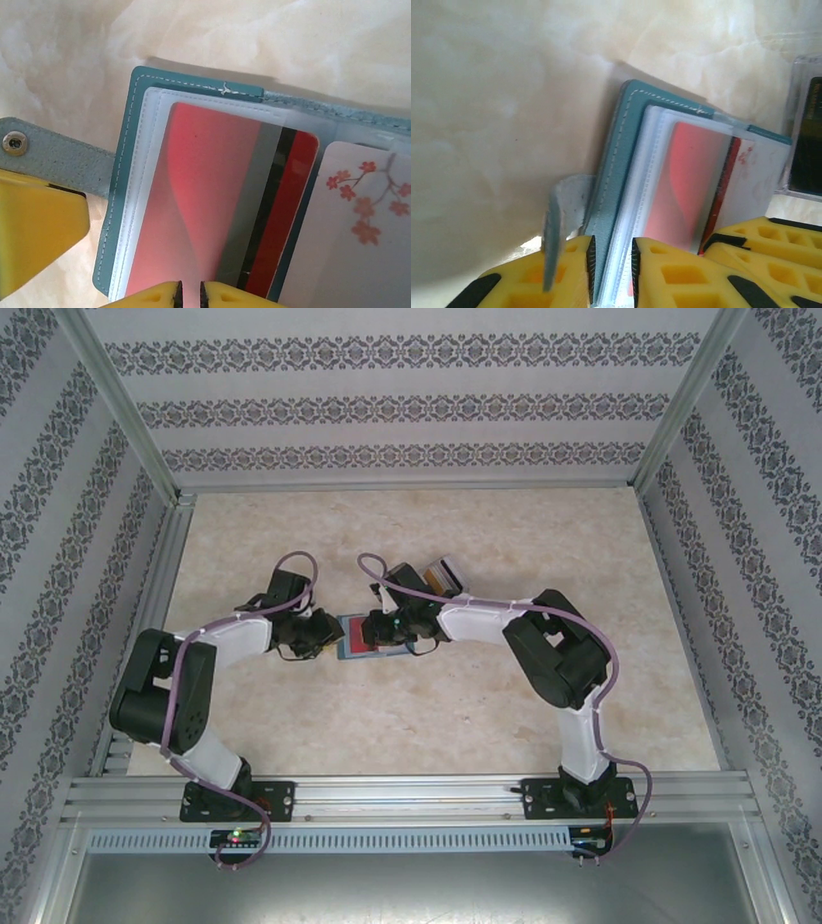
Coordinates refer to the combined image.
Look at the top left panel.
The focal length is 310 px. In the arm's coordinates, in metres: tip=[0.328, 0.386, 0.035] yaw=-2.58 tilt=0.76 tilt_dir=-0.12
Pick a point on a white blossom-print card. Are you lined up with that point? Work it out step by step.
White blossom-print card: pixel (376, 255)
Spot straight below the gripper: (228, 277)
Gap right in the picture ≈ 0.049 m
Gap up in the picture ≈ 0.018 m
Picture right, in the arm's axes = (cos(yaw), sin(yaw)) = (cos(-2.58), sin(-2.58)) = (-0.846, -0.533)
Picture up, in the arm's axes = (-sin(yaw), cos(yaw)) = (0.533, -0.846)
Move = gap right × picture right + gap up × picture up = 0.049 × (-0.846, -0.533) + 0.018 × (0.533, -0.846) = (-0.032, -0.041) m
New position = tip + move = (0.328, 0.386) + (-0.032, -0.041) = (0.296, 0.345) m
Length of the move = √((-0.032)² + (-0.041)²) = 0.052 m
Lined up (within 0.02 m)? 0.052 ≥ 0.02, so no
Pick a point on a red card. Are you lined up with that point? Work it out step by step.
Red card: pixel (205, 208)
Spot straight below the gripper: (228, 277)
Gap right in the picture ≈ 0.000 m
Gap up in the picture ≈ 0.026 m
Picture right, in the arm's axes = (cos(yaw), sin(yaw)) = (cos(-2.58), sin(-2.58)) = (-0.846, -0.533)
Picture up, in the arm's axes = (-sin(yaw), cos(yaw)) = (0.533, -0.846)
Move = gap right × picture right + gap up × picture up = 0.000 × (-0.846, -0.533) + 0.026 × (0.533, -0.846) = (0.014, -0.022) m
New position = tip + move = (0.328, 0.386) + (0.014, -0.022) = (0.342, 0.364) m
Length of the move = √(0.014² + (-0.022)²) = 0.026 m
Lined up (within 0.02 m)? 0.026 ≥ 0.02, so no
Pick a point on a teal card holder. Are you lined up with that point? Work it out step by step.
Teal card holder: pixel (117, 224)
Spot straight below the gripper: (228, 277)
Gap right in the picture ≈ -0.047 m
Gap up in the picture ≈ 0.017 m
Picture right, in the arm's axes = (cos(yaw), sin(yaw)) = (cos(-2.58), sin(-2.58)) = (-0.846, -0.533)
Picture up, in the arm's axes = (-sin(yaw), cos(yaw)) = (0.533, -0.846)
Move = gap right × picture right + gap up × picture up = -0.047 × (-0.846, -0.533) + 0.017 × (0.533, -0.846) = (0.049, 0.011) m
New position = tip + move = (0.328, 0.386) + (0.049, 0.011) = (0.377, 0.397) m
Length of the move = √(0.049² + 0.011²) = 0.050 m
Lined up (within 0.02 m)? 0.050 ≥ 0.02, so no
